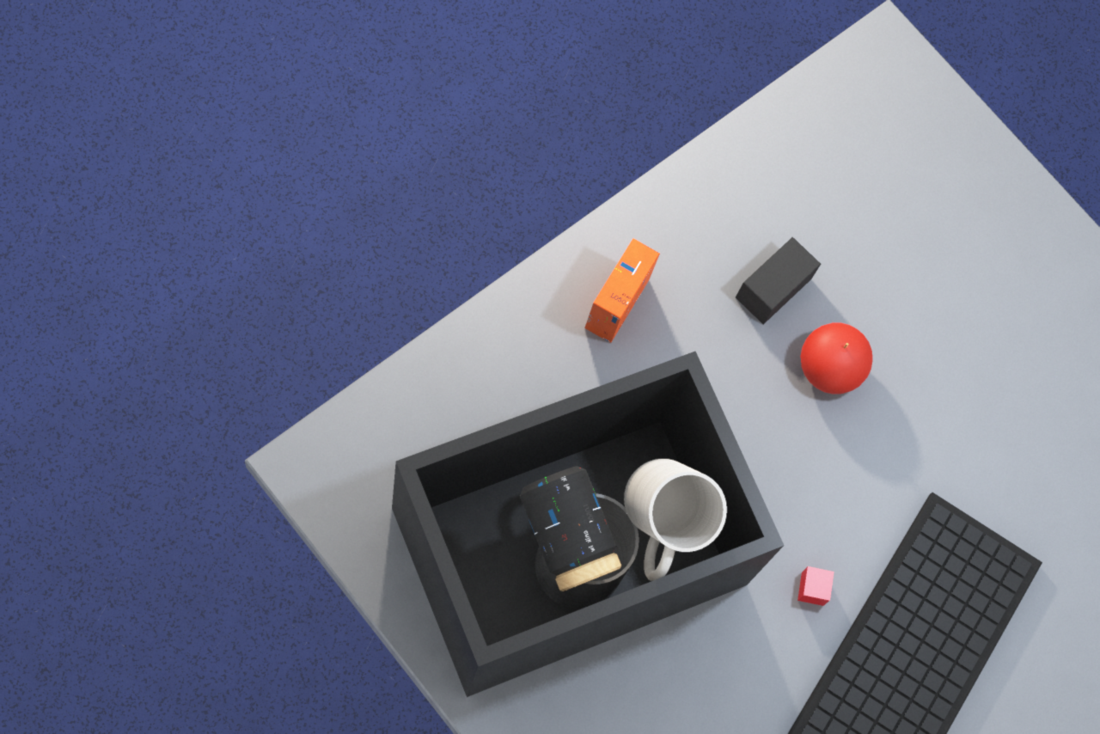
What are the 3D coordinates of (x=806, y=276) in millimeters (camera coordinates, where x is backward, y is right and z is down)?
(-1936, 264, -93)

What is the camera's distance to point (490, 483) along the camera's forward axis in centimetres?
186.6

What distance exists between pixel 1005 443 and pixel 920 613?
21.3cm

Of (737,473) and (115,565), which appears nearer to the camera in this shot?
(737,473)

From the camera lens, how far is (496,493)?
1872mm

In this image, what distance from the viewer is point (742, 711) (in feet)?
6.00

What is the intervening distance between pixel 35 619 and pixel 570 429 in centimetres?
96.6

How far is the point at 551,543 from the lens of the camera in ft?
5.53

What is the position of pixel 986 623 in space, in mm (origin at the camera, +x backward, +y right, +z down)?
(-1865, 433, 254)

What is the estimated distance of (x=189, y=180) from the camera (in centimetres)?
264.0

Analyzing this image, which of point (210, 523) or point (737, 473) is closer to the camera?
point (737, 473)

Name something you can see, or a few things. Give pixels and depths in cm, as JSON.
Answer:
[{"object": "keyboard", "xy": [922, 630], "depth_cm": 185.6}, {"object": "box", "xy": [621, 290], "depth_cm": 187.9}]

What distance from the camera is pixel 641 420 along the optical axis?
1876 millimetres

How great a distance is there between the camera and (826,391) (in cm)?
191.4

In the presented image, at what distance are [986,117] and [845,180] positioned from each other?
0.598ft

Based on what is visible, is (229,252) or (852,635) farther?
(229,252)

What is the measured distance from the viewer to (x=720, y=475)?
1.78 metres

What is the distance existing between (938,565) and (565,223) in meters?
0.96
